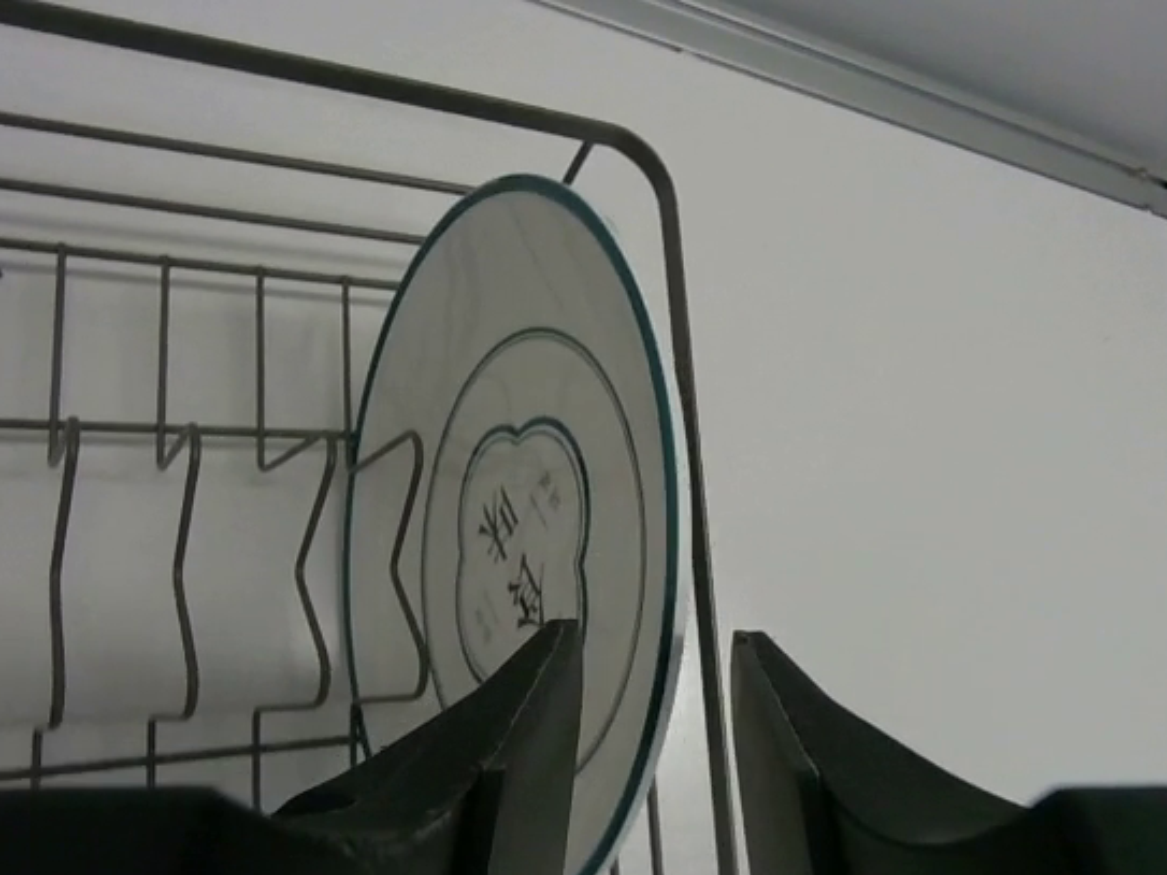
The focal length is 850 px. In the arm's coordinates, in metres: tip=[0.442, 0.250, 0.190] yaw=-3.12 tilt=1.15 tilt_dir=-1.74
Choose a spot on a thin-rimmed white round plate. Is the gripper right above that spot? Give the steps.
Thin-rimmed white round plate: pixel (510, 495)
Going straight down, the gripper lands at: (453, 705)
Offset right in the picture ≈ -0.009 m (measured parallel to the ground, though from here the point appears right of the landing spot)
Offset up in the picture ≈ 0.048 m
Picture right, in the arm's axes = (cos(yaw), sin(yaw)) = (cos(-3.12), sin(-3.12)) = (-1.000, -0.022)
Picture up, in the arm's axes = (-sin(yaw), cos(yaw)) = (0.022, -1.000)
Move = offset right * picture right + offset up * picture up = -0.009 * (-1.000, -0.022) + 0.048 * (0.022, -1.000) = (0.010, -0.048) m
Target = tip + move = (0.442, 0.250) + (0.010, -0.048) = (0.452, 0.202) m
Length of the move = sqrt(0.010^2 + (-0.048)^2) = 0.049 m
Lined up (within 0.02 m)? 0.049 >= 0.02, so no
